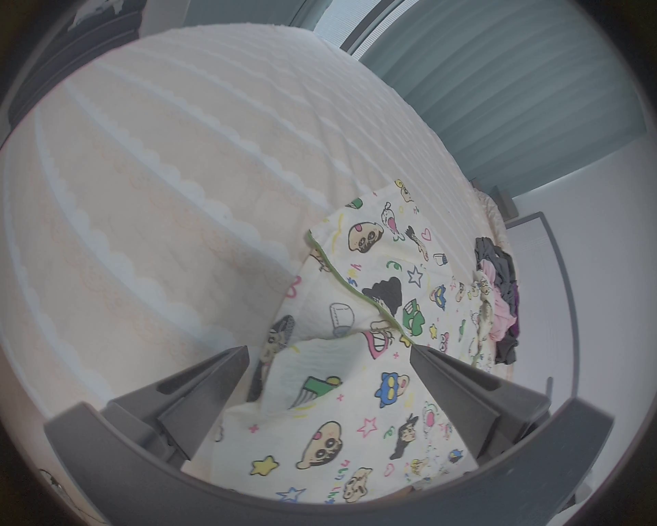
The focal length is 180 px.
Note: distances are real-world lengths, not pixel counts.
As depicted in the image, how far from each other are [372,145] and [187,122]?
0.295m

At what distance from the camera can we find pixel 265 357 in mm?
113

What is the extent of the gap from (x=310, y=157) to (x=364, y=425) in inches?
11.87

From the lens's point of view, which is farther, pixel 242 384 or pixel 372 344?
pixel 372 344

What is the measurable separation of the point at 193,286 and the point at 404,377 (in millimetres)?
233

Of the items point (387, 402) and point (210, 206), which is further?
point (387, 402)

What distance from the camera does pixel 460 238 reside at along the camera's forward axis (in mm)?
431

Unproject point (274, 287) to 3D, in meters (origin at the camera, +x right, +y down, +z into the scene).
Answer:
(-0.041, 0.019, 0.135)

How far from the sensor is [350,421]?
0.431 feet

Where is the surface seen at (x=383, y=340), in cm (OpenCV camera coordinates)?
(5.7, 8.0, 17.0)

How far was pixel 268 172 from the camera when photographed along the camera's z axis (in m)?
0.159

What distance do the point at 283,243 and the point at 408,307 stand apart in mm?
163

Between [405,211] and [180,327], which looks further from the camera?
[405,211]

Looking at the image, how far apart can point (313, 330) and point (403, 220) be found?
0.213 m

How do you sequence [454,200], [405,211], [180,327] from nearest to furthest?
[180,327] → [405,211] → [454,200]

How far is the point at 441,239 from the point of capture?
34.2 centimetres

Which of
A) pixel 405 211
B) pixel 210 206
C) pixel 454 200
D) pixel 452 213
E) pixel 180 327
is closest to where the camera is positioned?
pixel 180 327

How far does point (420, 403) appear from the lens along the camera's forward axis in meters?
0.188

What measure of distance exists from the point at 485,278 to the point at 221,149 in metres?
0.619

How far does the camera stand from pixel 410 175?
34.9 centimetres

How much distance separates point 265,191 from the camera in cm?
15.2

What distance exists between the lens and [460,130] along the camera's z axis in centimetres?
93.3

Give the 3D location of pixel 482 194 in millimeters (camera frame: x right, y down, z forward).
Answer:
(1157, -508, 1007)
